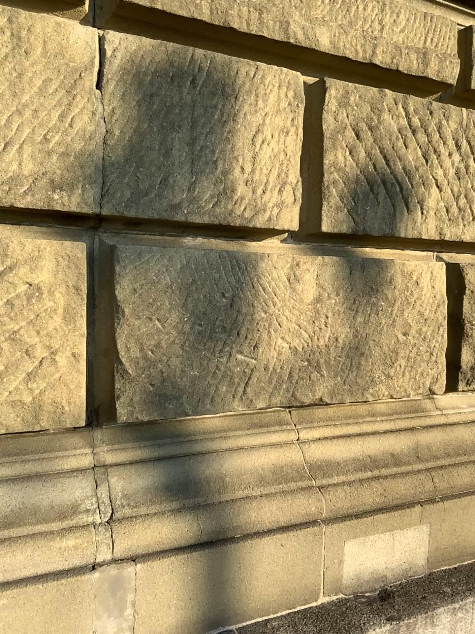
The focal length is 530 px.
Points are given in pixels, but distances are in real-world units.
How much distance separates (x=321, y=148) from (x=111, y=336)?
81cm

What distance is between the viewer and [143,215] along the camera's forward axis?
1.30 meters

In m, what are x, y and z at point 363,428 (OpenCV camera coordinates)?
(0.41, 0.38, 1.70)

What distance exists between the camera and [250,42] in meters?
1.47

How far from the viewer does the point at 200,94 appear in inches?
53.3

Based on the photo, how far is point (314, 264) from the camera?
1.55 metres

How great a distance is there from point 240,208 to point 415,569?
123cm

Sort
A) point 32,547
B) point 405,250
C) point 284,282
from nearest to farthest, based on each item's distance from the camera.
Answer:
point 32,547 < point 284,282 < point 405,250

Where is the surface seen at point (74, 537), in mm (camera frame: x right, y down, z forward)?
(-363, 508, 1180)

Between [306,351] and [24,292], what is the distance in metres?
0.78

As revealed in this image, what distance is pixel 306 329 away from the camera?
1.53 m

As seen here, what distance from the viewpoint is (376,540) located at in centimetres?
156

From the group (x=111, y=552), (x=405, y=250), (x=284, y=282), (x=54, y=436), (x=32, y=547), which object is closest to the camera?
(x=32, y=547)

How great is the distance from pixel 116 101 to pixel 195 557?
112 cm

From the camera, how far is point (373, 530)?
5.11 ft

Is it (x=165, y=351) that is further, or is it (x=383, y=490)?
(x=383, y=490)

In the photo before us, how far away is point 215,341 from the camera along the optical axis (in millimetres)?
1409

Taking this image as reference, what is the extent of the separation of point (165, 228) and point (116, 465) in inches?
24.7

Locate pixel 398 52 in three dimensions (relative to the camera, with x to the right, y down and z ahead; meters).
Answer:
(0.50, -0.79, 1.62)

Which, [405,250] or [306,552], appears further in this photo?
[405,250]

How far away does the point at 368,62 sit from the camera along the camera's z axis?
5.22 feet

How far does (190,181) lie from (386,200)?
639 mm
